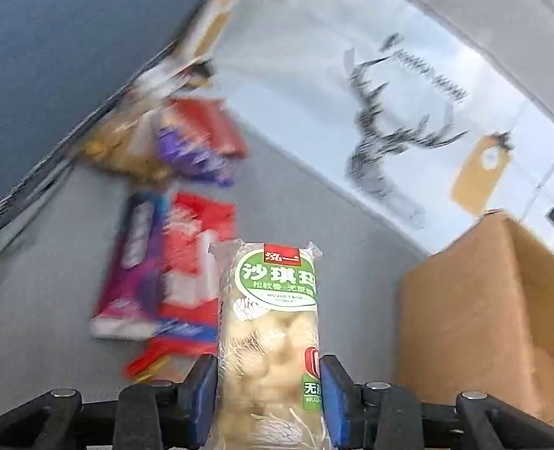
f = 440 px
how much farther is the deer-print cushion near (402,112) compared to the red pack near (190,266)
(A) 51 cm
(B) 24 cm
B
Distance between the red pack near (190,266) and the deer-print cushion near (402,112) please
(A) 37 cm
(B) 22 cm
A
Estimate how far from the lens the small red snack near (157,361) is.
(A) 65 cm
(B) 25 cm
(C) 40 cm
B
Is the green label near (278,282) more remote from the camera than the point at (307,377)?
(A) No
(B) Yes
B
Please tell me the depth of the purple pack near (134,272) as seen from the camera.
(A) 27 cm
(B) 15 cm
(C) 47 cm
A
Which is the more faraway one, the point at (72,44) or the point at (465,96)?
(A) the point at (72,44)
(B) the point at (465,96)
B
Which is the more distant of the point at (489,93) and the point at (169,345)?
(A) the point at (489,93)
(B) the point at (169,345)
A
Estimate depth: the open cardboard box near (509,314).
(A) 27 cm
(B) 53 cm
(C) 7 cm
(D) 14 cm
A
